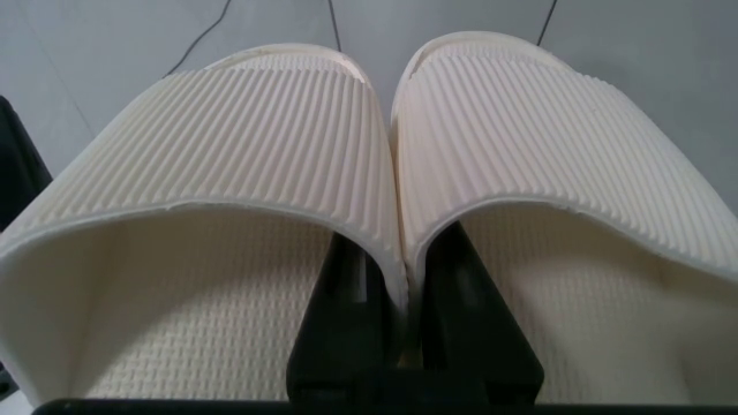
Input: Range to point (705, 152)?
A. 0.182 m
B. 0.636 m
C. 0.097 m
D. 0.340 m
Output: D
